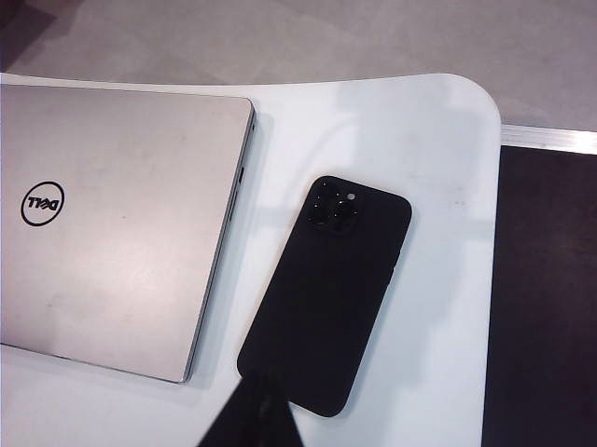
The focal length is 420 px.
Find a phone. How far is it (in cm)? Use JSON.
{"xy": [326, 289], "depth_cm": 30.0}
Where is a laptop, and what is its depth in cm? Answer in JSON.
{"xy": [112, 251], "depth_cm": 33.0}
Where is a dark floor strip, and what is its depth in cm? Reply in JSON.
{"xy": [546, 289], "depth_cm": 41.9}
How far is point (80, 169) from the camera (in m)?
0.361
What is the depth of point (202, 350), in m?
0.310
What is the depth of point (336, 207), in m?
0.318
